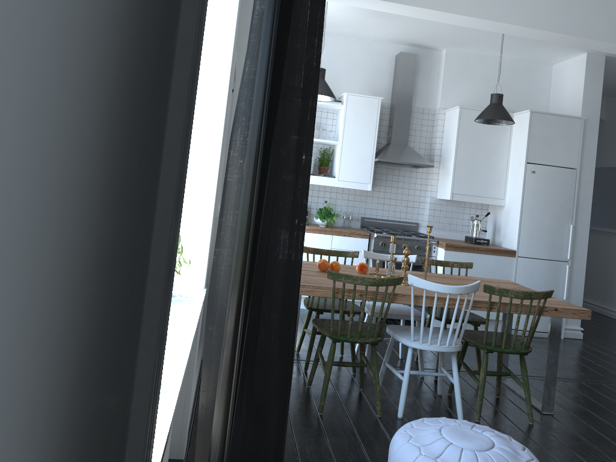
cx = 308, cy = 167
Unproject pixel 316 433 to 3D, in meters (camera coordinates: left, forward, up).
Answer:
(-0.04, 2.80, -1.40)

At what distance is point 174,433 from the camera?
239 centimetres

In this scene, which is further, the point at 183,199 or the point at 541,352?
the point at 541,352

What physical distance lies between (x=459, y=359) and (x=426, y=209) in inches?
112

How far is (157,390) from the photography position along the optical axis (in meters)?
0.83

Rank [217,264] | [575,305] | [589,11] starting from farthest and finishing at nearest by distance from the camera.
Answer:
[589,11] > [575,305] > [217,264]

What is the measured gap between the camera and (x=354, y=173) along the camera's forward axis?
5.81m

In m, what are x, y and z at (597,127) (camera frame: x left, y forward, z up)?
(-3.17, 5.79, 0.44)

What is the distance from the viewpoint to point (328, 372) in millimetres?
3093

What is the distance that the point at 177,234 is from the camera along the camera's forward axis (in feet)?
2.79

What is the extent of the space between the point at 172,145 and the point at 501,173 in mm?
5636

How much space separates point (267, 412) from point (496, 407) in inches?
138

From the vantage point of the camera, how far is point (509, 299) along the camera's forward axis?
3.20 metres

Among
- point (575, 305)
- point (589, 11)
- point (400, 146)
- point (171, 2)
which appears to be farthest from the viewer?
point (400, 146)

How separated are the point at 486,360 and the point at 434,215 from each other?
118 inches

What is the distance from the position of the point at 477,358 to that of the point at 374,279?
1.49m

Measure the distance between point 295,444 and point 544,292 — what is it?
1726 mm

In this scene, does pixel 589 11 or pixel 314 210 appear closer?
pixel 589 11

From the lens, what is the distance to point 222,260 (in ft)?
3.66

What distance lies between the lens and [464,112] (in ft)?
19.2

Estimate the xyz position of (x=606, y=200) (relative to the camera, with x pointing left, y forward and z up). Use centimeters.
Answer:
(-424, 753, -47)

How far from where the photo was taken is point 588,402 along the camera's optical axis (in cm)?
375
